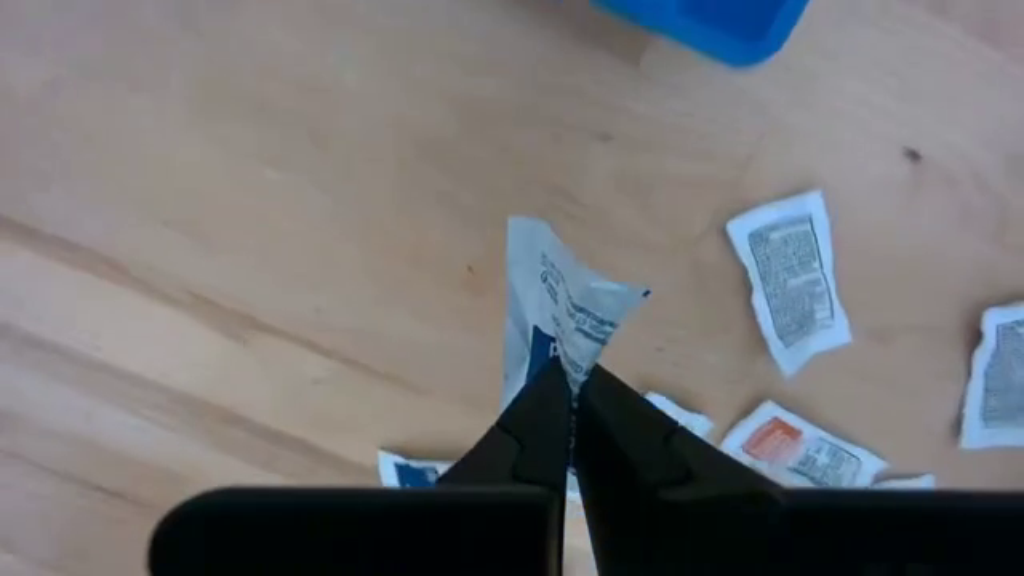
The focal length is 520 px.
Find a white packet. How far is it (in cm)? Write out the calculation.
Pixel: (780, 234)
Edge pixels: (752, 299), (832, 272)
Size in pixels = sqrt((832 - 752)**2 + (299 - 272)**2) = 84 px
Actual size ~ 2.9 cm
Distance = focal length * actual size / size in pixels = 520 * 2.9 / 84 = 18.0 cm
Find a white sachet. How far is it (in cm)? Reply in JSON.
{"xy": [994, 400], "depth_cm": 19.5}
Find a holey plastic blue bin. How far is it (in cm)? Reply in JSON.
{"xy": [738, 31], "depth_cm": 10.7}
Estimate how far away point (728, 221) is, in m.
0.176
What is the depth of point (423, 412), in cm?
21.3
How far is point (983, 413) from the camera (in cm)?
19.7
